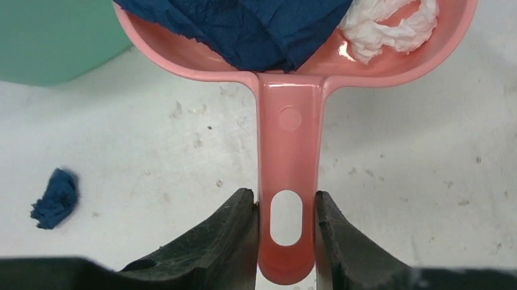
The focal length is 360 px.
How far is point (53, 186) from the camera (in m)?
0.374
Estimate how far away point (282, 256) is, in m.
0.142
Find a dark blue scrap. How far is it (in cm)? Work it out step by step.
Pixel: (54, 206)
Edges: (40, 227), (74, 174)
Size in the image = √((74 − 40)² + (227 − 174)²) = 63 px
Real size ≈ 6.3 cm
Distance = focal length × real size ÷ size in the image = 360 × 6.3 ÷ 63 = 36.0 cm
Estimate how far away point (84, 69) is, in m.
0.365
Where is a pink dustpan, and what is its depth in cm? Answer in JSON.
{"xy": [293, 93], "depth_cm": 13.3}
